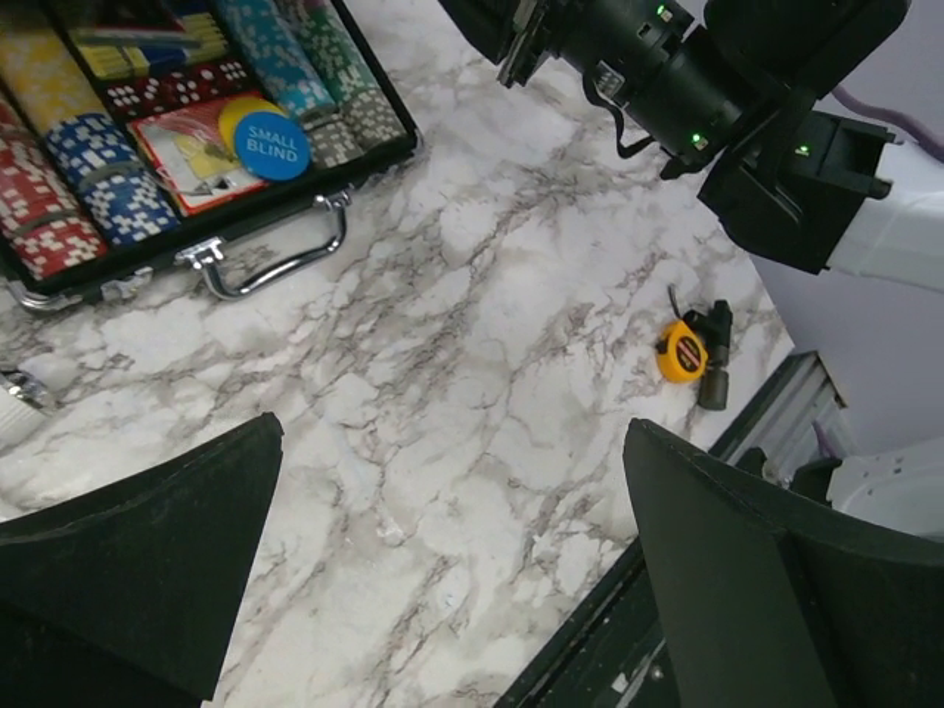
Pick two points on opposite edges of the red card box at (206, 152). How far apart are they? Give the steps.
True span ≈ 6.9 cm
Edges: (194, 106), (220, 203)
Span in pixels = √((220 - 194)² + (203 - 106)²) = 100 px
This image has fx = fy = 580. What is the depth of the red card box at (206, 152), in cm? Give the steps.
Depth = focal length × true span / span in pixels = 580 × 6.9 / 100 = 40.0 cm
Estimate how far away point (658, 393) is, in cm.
60.8
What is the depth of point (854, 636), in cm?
6.1
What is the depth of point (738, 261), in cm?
73.6
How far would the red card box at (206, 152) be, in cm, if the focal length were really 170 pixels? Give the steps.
Depth = focal length × true span / span in pixels = 170 × 6.9 / 100 = 11.7 cm
